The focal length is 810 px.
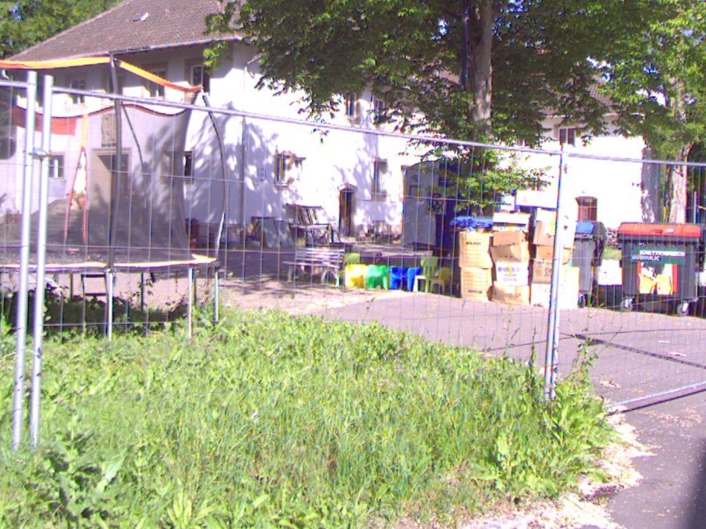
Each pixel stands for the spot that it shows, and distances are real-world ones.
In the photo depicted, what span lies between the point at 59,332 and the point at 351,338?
2.82 m

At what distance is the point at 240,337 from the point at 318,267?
9690 millimetres

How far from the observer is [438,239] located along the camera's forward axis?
73.0 feet

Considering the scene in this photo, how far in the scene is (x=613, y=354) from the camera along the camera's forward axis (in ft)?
28.6

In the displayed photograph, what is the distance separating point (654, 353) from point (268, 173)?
24.7m

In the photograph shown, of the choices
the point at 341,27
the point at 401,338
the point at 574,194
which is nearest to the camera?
the point at 401,338

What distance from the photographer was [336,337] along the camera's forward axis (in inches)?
312

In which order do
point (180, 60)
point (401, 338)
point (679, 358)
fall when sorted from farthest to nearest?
point (180, 60) → point (679, 358) → point (401, 338)

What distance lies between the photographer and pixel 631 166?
51.5 meters

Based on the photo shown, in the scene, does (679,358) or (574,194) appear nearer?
(679,358)

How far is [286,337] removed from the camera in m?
7.65

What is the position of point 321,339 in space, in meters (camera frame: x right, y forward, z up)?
(-0.31, 7.79, -0.68)

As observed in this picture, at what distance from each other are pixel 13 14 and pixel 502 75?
2996 centimetres

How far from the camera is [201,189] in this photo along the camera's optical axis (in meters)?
30.7

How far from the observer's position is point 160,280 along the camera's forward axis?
1634 cm

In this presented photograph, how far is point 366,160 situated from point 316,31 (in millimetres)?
23748

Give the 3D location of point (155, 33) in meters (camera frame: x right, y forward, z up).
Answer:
(-7.76, 30.74, 8.71)

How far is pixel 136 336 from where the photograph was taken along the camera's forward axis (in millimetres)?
7625

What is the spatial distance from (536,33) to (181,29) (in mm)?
17044

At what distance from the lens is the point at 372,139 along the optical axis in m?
39.4

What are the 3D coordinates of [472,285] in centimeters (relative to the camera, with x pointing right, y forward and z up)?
(209, 1454, -33)

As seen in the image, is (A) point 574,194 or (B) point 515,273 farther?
(A) point 574,194
